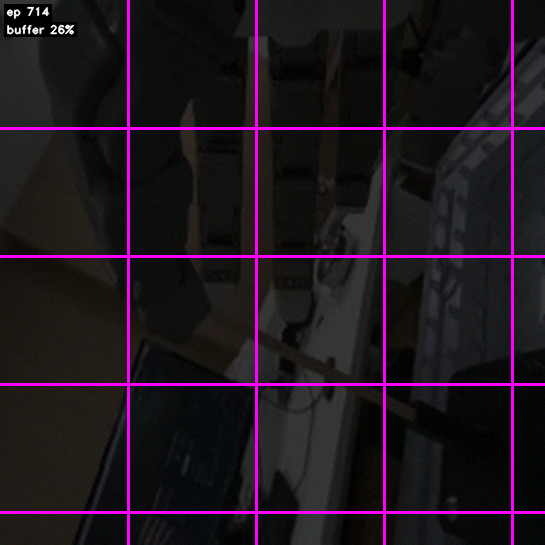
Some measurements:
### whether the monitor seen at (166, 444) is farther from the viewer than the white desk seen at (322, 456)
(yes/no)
yes

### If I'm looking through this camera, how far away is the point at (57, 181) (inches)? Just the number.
99.5

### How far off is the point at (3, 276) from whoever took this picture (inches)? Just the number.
95.1

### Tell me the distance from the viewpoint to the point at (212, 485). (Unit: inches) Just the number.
31.1

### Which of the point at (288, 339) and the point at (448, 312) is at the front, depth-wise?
point at (448, 312)

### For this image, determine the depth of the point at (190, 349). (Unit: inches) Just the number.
101.2

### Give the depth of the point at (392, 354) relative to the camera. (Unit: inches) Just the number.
37.4

